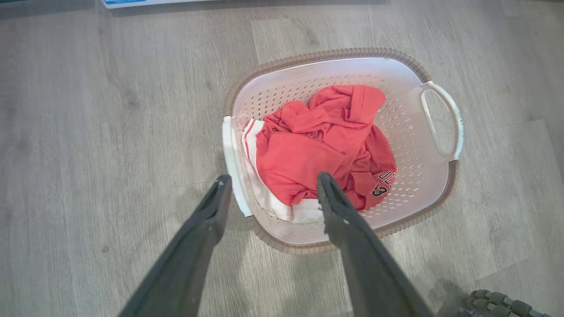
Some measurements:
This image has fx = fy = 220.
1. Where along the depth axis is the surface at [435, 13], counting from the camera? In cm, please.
Approximately 52.2 cm.
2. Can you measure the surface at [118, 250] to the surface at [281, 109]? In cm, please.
Approximately 34.9 cm.
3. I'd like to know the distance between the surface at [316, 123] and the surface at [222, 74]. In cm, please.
Approximately 20.5 cm.
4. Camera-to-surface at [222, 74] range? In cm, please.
Approximately 40.7 cm.
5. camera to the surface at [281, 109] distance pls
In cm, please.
Approximately 35.2 cm.
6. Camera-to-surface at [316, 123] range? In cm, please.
Approximately 34.1 cm.
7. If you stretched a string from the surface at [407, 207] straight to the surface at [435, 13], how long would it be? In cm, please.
Approximately 52.3 cm.
